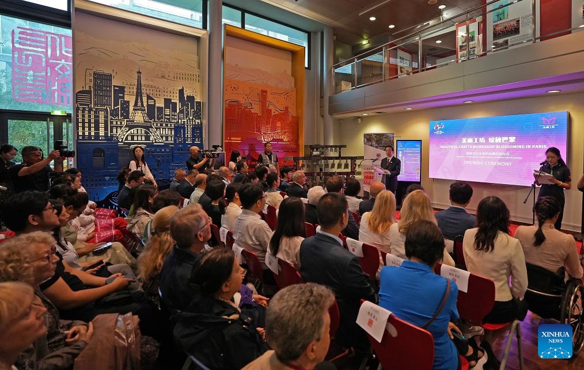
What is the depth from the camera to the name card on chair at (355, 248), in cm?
277.3
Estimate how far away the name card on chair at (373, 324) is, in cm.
154.1
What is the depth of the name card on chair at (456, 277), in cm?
201.4
